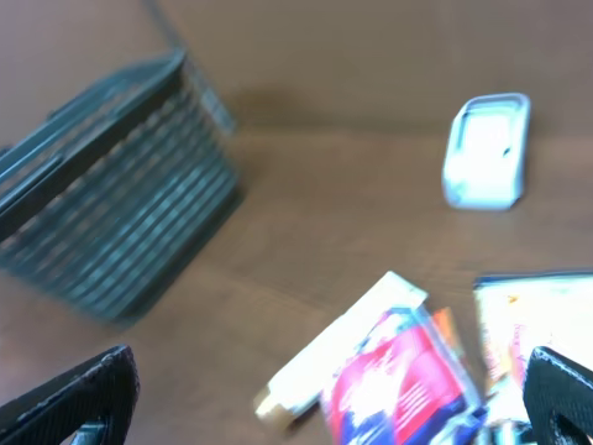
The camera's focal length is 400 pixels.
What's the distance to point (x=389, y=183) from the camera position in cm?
Roughly 64.9 cm.

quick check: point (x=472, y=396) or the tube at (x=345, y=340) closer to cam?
Point (x=472, y=396).

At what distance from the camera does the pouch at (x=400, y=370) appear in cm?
Roughly 33.9 cm.

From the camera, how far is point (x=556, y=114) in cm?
Roughly 54.0 cm.

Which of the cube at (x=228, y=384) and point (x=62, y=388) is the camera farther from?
No cube visible.

